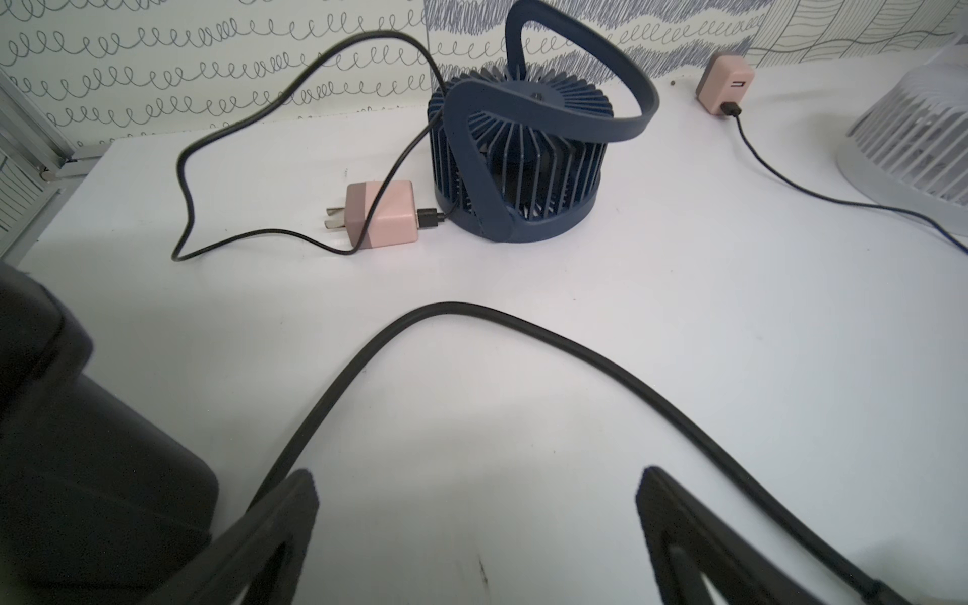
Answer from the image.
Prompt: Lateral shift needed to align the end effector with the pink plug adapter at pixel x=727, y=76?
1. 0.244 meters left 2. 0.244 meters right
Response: 2.

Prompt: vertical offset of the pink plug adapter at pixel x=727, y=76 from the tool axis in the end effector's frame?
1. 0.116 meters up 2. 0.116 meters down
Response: 1.

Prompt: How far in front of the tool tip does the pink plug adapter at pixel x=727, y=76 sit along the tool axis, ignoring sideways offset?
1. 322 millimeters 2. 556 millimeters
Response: 1.

